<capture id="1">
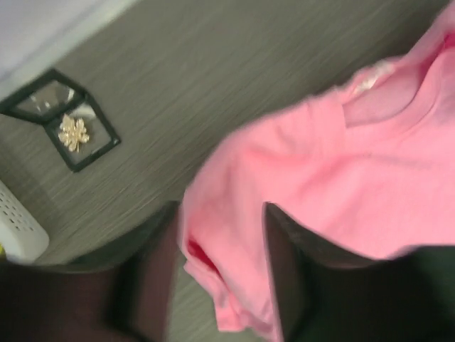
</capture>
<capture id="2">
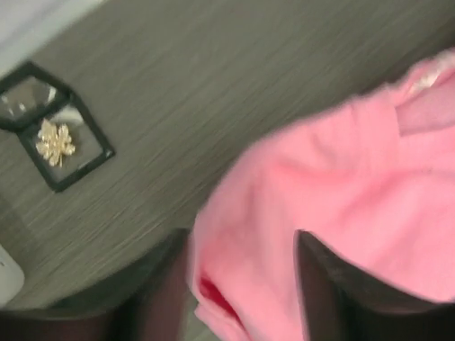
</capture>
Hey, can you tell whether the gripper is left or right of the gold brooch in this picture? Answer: right
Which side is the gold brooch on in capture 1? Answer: left
